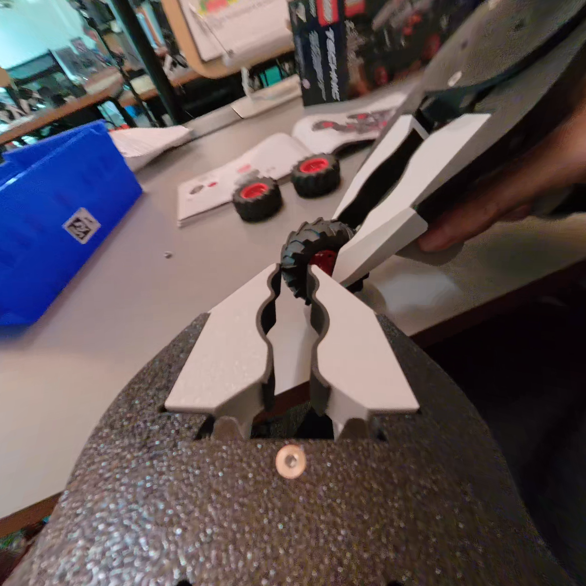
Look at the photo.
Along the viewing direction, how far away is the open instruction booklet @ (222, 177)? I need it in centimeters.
36.8

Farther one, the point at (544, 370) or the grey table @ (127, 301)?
grey table @ (127, 301)

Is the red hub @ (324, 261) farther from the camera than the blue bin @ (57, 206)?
No.

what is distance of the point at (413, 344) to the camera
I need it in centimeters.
8.5

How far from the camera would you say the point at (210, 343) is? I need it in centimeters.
8.3

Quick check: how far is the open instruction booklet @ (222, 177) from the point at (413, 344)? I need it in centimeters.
37.2

